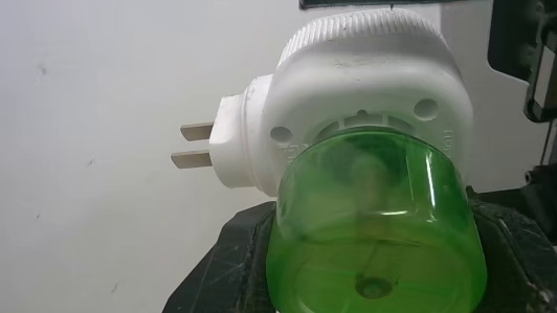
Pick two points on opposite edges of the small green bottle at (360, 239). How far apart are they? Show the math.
Actual size ≈ 3.8 cm
Endpoints: (267, 262), (470, 214)
Apparent size = √((470 − 267)² + (262 − 214)²) = 209 px
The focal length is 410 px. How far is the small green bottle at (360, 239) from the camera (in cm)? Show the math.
Distance from the camera = focal length × actual size ÷ apparent size = 410 × 3.8 ÷ 209 = 7.5 cm
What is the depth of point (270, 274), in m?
0.074
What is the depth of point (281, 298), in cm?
7.5
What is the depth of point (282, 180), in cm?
8.9
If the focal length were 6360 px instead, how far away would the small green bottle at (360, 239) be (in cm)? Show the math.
Distance from the camera = focal length × actual size ÷ apparent size = 6360 × 3.8 ÷ 209 = 115.6 cm
